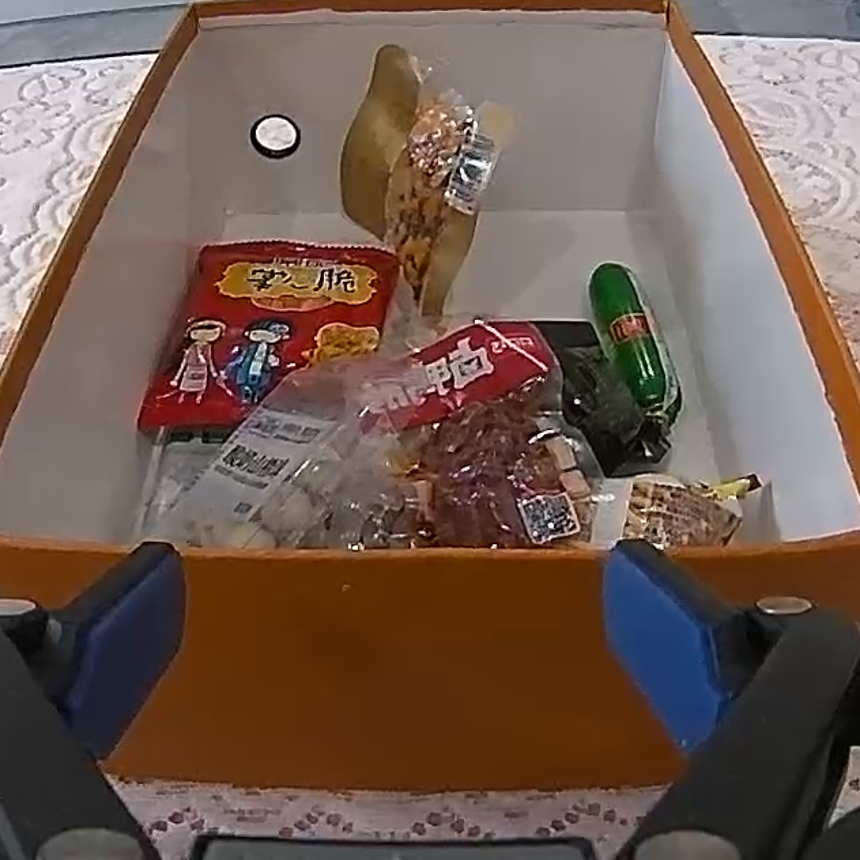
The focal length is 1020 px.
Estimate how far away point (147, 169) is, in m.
0.346
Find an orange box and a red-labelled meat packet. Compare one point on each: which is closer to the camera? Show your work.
Orange box: pixel (338, 672), depth ~ 21.6 cm
Red-labelled meat packet: pixel (270, 310), depth ~ 38.0 cm
Compare the depths: 21.6 < 38.0
Closer to the camera: orange box
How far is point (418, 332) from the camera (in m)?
0.374
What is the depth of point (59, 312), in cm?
25.9
